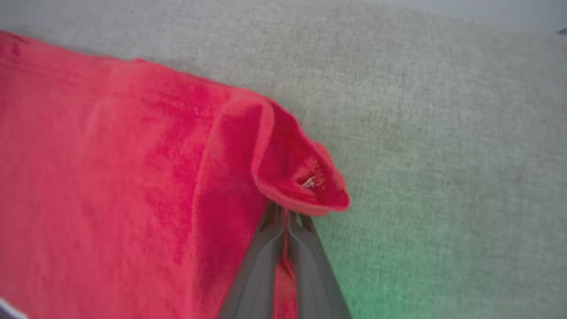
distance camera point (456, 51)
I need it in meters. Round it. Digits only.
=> 0.14
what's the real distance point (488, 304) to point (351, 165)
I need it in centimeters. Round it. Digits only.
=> 10
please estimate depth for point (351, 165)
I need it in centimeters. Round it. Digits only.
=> 13
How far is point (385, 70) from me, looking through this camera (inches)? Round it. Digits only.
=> 5
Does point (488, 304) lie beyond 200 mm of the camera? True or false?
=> False
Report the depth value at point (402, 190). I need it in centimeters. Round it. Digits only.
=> 13
